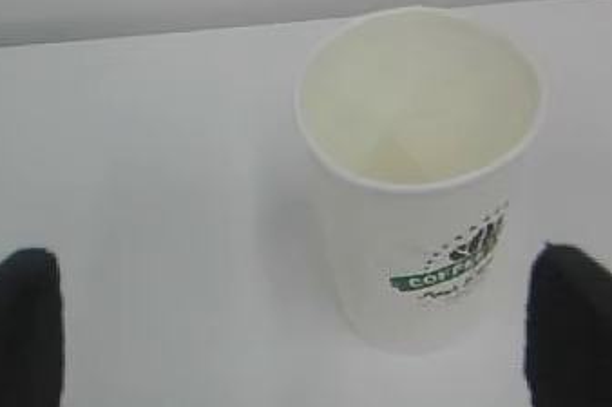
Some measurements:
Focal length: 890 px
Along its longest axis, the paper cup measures 12.8 cm.
